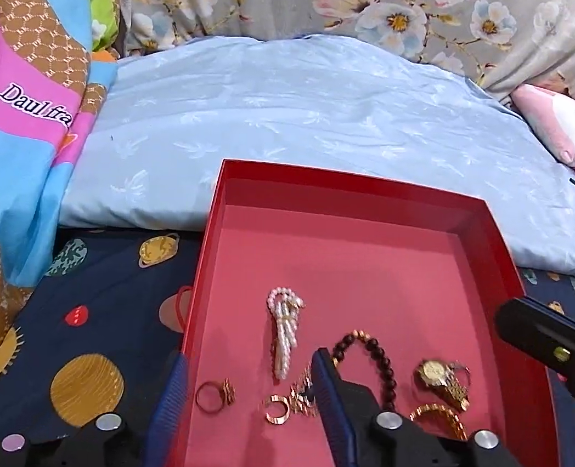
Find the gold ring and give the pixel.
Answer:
[213,396]

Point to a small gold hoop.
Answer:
[278, 409]

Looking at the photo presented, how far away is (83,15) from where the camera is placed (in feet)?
1.398

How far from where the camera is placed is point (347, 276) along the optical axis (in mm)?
259

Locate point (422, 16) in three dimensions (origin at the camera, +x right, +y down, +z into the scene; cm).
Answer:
(42.3, -66.0, 80.8)

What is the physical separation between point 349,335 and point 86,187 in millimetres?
274

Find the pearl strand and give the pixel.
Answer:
(285, 332)

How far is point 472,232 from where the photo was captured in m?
0.292

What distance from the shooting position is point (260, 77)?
0.646 m

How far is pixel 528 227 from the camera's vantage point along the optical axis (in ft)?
1.205

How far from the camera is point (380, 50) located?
0.897 metres

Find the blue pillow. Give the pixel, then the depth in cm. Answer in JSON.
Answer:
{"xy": [303, 132], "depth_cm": 43.7}

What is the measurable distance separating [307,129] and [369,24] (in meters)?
0.684

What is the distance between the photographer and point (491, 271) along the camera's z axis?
25.8cm

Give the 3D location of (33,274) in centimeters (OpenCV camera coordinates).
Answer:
(-23.2, 3.2, 24.5)

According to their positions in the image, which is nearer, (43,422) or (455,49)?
(43,422)

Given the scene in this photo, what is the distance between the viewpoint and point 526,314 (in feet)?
0.366

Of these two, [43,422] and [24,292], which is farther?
[24,292]

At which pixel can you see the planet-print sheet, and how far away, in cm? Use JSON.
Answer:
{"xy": [94, 330], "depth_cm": 21.4}

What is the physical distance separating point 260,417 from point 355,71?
2.769ft

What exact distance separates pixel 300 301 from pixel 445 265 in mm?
148

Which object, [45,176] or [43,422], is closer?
[43,422]

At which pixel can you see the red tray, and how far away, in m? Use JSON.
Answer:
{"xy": [494, 269], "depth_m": 0.254}
